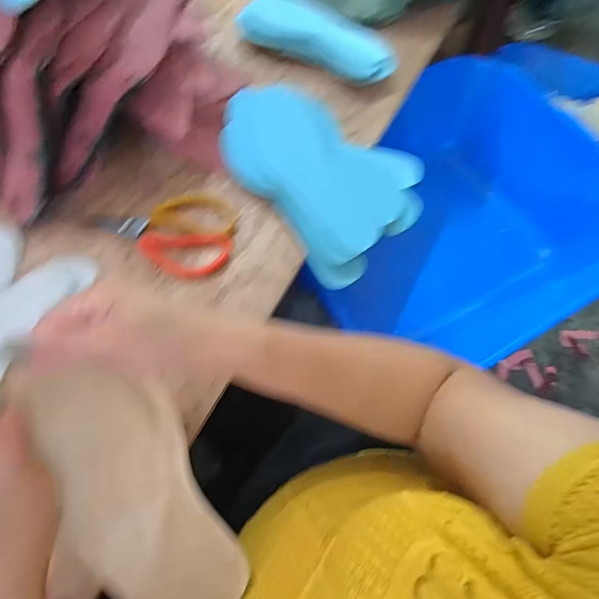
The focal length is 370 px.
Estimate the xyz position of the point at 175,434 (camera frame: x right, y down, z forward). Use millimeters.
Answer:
(-89, 97, 265)

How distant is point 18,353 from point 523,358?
1.268m

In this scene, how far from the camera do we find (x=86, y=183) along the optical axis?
457mm

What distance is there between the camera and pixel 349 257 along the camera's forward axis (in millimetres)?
407

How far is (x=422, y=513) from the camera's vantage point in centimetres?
21.8

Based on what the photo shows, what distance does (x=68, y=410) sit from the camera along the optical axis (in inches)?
9.08

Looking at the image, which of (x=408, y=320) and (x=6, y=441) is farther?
(x=408, y=320)

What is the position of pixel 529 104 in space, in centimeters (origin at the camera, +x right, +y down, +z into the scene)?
(44.7, -38.0, 73.5)

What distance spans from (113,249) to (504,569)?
437 mm

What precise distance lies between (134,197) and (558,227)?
2.439 feet

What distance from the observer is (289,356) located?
0.289 m

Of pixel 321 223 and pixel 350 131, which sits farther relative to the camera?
pixel 350 131

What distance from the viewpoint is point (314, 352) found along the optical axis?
0.963ft

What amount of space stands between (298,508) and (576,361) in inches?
46.73

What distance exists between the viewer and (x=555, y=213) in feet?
2.354

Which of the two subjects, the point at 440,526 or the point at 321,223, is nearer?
the point at 440,526

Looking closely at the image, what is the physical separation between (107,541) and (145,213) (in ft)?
1.112

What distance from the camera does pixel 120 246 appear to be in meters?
0.426

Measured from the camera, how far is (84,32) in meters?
0.367

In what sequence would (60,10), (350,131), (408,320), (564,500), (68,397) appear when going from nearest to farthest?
(564,500), (68,397), (60,10), (350,131), (408,320)

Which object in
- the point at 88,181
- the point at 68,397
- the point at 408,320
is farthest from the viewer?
the point at 408,320

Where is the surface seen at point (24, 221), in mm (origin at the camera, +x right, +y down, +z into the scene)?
(-309, -88, 417)

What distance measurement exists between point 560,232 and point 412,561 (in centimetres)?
73.0
